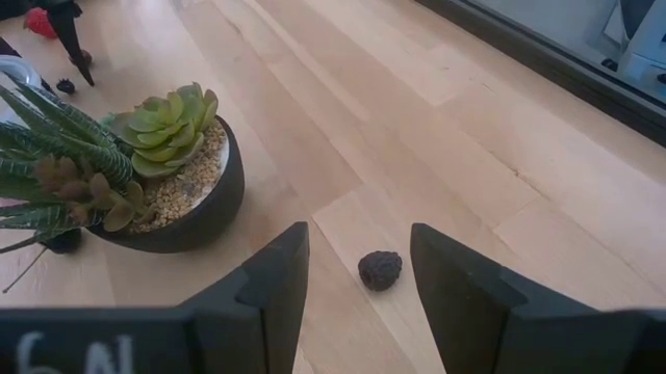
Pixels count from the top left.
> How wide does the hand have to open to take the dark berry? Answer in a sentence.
The dark berry is approximately 2.6 cm in width.
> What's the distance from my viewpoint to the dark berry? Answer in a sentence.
Measured from the camera, the dark berry is 20.1 cm away.
